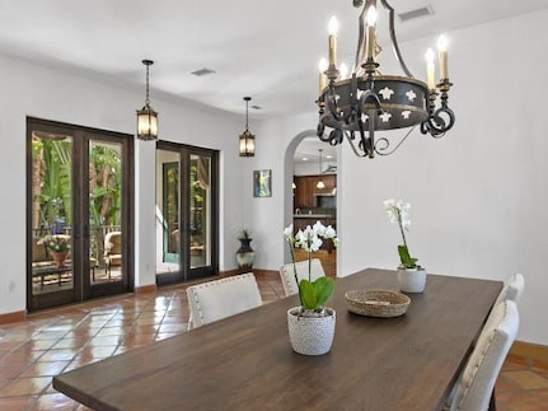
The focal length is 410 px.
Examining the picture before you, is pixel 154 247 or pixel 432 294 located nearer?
pixel 432 294

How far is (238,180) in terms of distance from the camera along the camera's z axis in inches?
298

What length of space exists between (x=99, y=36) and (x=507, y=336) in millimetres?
4023

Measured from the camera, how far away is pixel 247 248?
7.33 m

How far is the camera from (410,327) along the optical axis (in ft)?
5.61

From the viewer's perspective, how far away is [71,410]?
258 centimetres

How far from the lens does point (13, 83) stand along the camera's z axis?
4.57m

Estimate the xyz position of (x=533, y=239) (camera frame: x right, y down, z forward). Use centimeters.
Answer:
(210, 28, 321)

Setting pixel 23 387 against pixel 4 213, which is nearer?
pixel 23 387

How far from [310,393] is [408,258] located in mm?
1448

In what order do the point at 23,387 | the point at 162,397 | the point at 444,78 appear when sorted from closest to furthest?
the point at 162,397, the point at 444,78, the point at 23,387

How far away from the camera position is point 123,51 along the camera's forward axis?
4.23m

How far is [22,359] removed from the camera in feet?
11.2

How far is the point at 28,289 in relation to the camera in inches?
191

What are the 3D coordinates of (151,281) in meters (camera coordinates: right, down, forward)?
(-1.75, 1.10, 6.04)

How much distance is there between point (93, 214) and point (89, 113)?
1279mm

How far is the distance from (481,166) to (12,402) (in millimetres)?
3865

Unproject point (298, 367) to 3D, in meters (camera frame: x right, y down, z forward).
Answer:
(0.08, 0.52, 1.32)

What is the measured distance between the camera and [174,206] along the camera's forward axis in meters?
6.66

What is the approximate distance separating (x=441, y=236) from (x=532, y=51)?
1684mm

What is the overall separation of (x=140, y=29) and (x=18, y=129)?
6.47 ft

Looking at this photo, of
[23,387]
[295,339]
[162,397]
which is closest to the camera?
[162,397]
